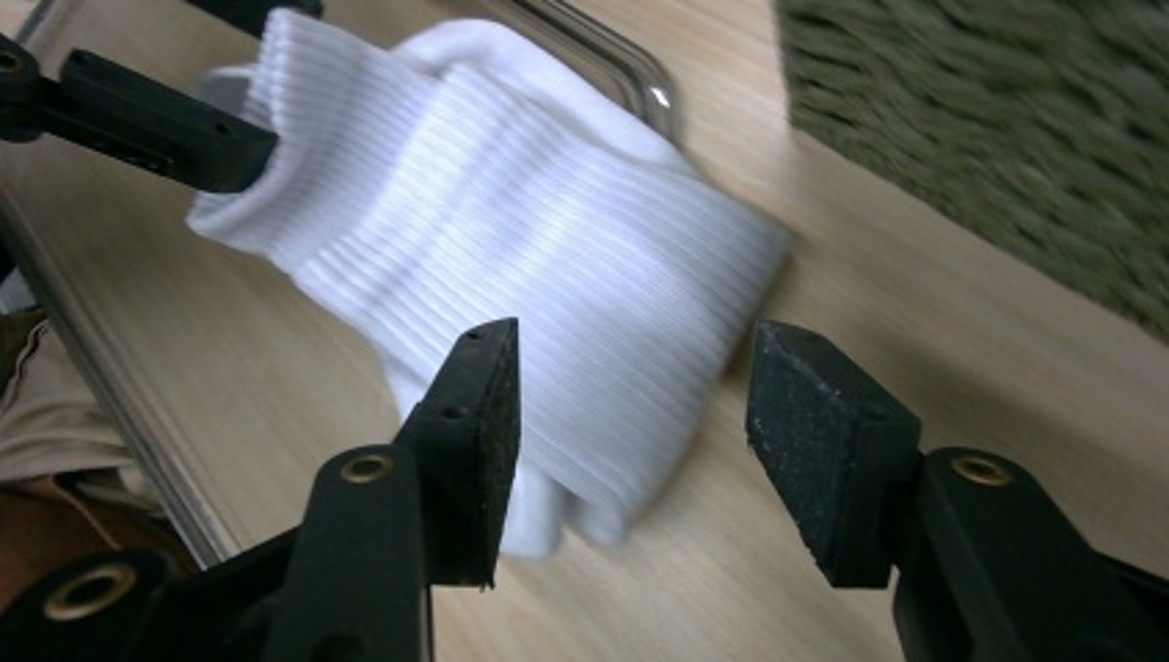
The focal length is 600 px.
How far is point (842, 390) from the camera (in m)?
0.072
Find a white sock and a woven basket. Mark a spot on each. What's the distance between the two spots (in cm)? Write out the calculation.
White sock: pixel (470, 199), depth ≈ 15.3 cm
Woven basket: pixel (991, 100), depth ≈ 9.2 cm
Gap in the image plane ≈ 9.2 cm
Depth gap = 15.3 − 9.2 = 6.1 cm
Straight-line distance = √(gap in the image plane² + depth gap²) = √(9.2² + 6.1²) = 11.0 cm
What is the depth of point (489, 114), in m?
0.153
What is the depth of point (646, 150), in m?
0.155
